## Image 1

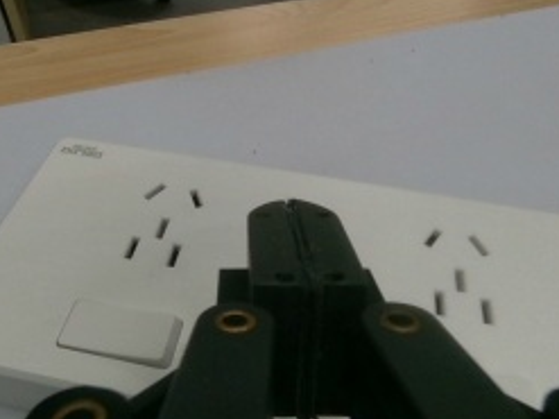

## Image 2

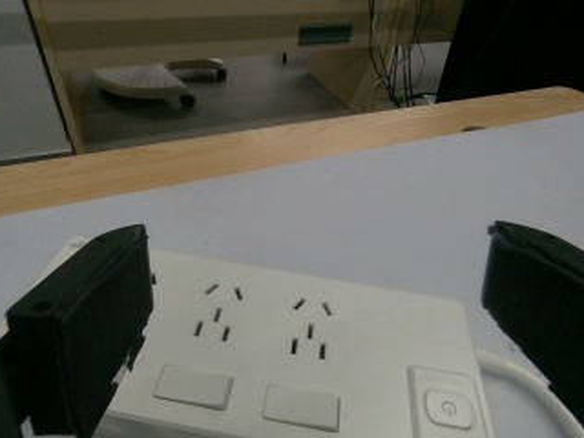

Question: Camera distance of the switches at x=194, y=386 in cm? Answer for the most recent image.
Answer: 15.7 centimetres

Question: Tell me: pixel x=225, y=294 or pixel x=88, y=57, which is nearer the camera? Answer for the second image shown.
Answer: pixel x=225, y=294

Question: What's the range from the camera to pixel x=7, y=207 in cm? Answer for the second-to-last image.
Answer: 17.7 centimetres

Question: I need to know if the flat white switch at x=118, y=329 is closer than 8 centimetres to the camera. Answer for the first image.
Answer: no

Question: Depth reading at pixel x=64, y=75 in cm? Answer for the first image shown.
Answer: 27.1 centimetres

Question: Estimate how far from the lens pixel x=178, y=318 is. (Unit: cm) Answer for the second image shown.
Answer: 18.0 centimetres

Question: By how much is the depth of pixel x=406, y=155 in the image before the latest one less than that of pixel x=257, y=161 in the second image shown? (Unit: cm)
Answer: 14.8 centimetres

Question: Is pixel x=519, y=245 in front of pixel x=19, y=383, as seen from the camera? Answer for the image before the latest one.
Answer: no

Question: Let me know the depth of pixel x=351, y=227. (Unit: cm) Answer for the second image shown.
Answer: 27.9 centimetres

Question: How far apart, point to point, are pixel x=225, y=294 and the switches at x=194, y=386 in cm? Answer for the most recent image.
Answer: 4.7 centimetres

